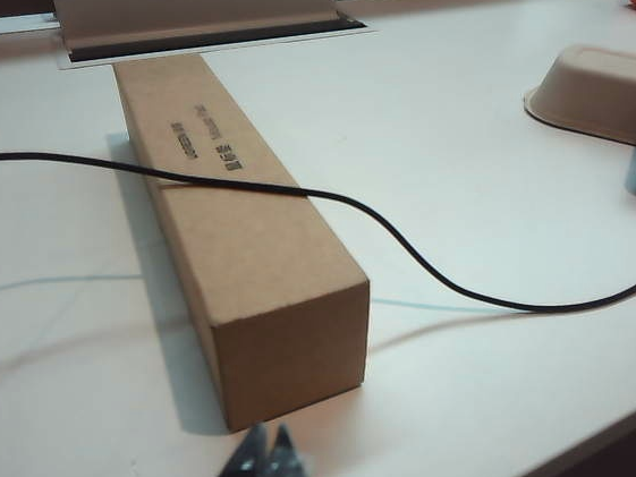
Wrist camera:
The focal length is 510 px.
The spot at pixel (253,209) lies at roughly 24.2 cm from the camera.
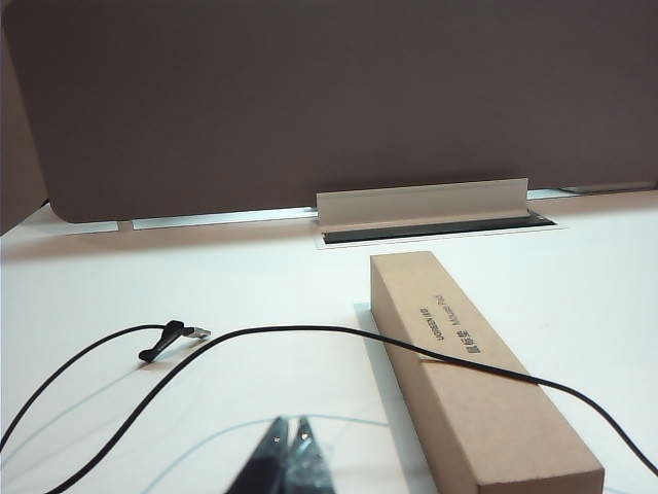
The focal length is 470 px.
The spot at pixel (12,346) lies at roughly 47.0 cm from the camera.
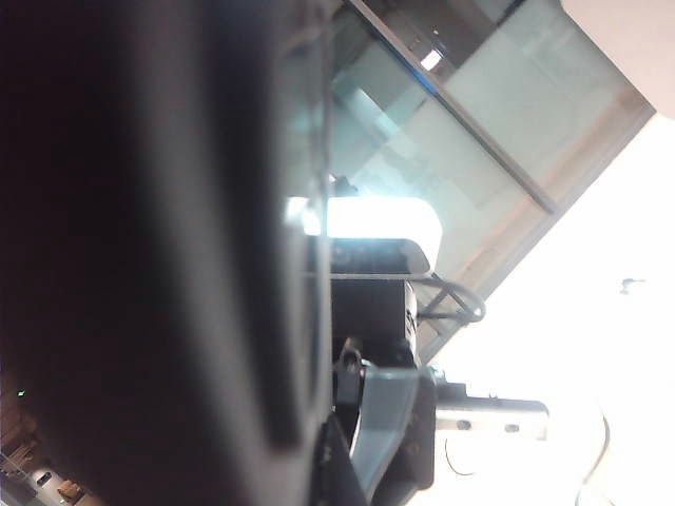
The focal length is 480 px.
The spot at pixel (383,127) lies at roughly 240.2 cm from the camera.
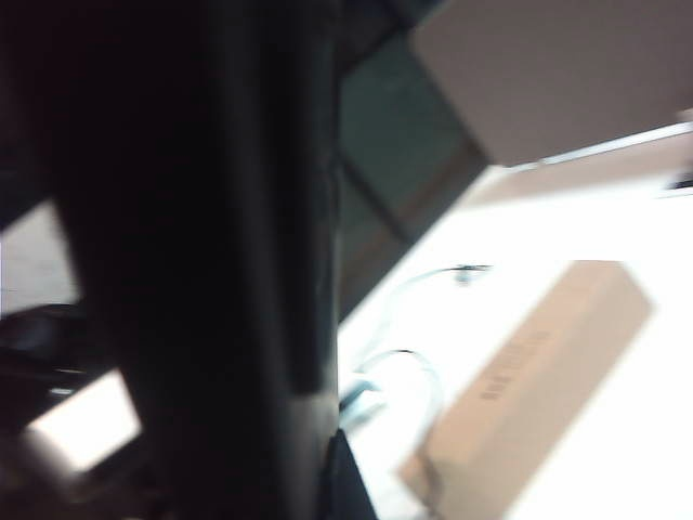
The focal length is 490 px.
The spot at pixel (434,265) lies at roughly 93.2 cm from the camera.
